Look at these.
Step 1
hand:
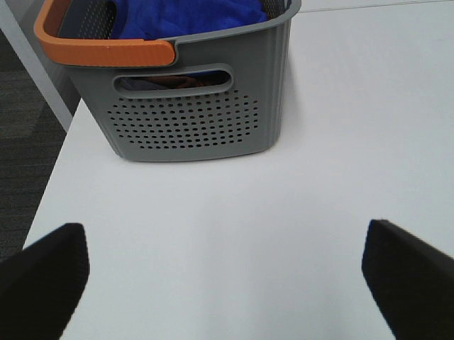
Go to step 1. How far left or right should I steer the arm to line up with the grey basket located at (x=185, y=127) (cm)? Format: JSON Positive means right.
{"right_cm": -4.3}
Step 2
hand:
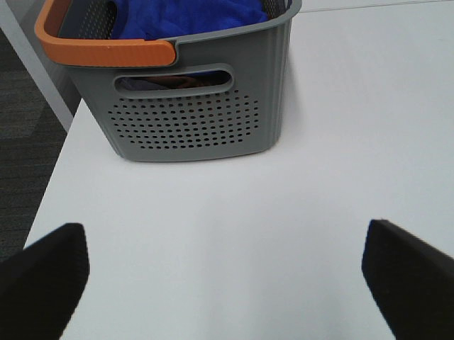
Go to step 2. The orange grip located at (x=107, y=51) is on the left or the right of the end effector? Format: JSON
{"answer": "left"}
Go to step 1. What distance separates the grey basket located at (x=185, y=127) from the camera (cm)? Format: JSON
{"answer_cm": 41.0}
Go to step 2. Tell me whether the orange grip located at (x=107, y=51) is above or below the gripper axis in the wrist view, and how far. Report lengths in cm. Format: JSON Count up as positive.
{"up_cm": 4.7}
